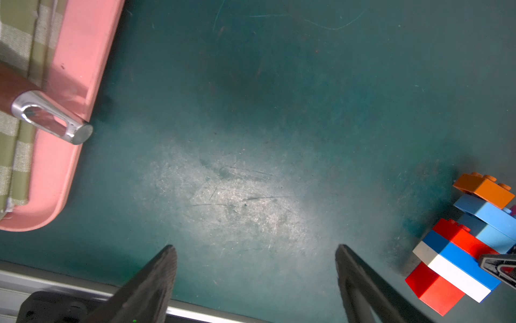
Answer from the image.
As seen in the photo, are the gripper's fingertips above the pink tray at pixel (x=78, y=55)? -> No.
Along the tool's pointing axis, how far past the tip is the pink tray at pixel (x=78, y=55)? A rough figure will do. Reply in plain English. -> The along-axis distance from the fingertips to the pink tray at pixel (x=78, y=55) works out to 4 in.
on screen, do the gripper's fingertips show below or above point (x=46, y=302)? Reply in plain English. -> In the picture, the gripper's fingertips are above point (x=46, y=302).
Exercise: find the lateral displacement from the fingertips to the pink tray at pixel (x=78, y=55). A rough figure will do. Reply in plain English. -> I need to move sideways to line up with the pink tray at pixel (x=78, y=55), and the move is 5 in to the left.
